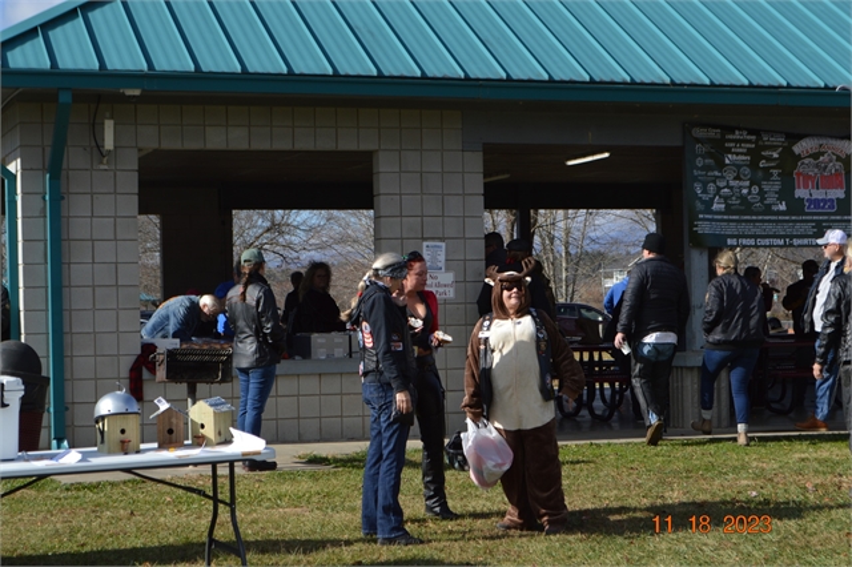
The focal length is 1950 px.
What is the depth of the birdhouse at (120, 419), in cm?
1044.9
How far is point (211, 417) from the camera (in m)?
10.734
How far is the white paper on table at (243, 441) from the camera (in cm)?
1058.2
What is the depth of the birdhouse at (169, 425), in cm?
1083.3
